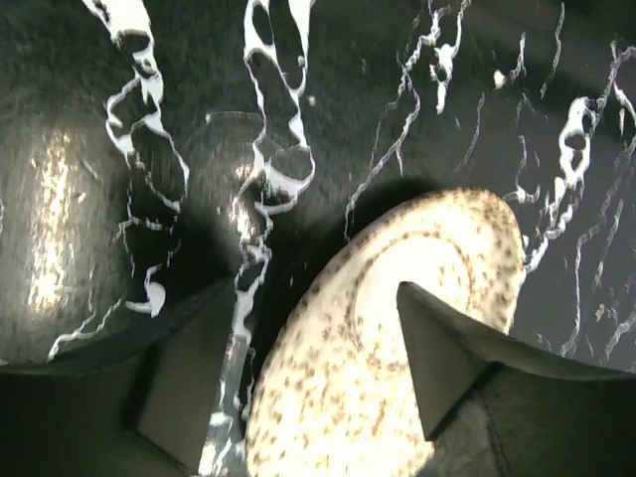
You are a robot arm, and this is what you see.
Query: Taking depth into account, what's the distance between the spot at (276, 91) and the tan plate @ (388, 338)? In m, please.
Result: Approximately 0.116 m
Query: Taking depth into account, what's the distance between the spot at (609, 277) and the spot at (551, 330)? In m, please.
Result: Approximately 0.052 m
Query: Taking depth into account, what's the distance between the spot at (422, 100) and the spot at (431, 318)? In m, please.
Result: Approximately 0.101 m
Query: Taking depth into account, what's the distance between the spot at (50, 358) and the spot at (404, 337)? In m, please.
Result: Approximately 0.124 m
Query: The spot at (551, 330): less than 0.11 m from camera? Return a boolean.
Result: False
Query: Quick one: the spot at (404, 337) nearer the lens than the tan plate @ (388, 338)? Return a boolean.
Result: True
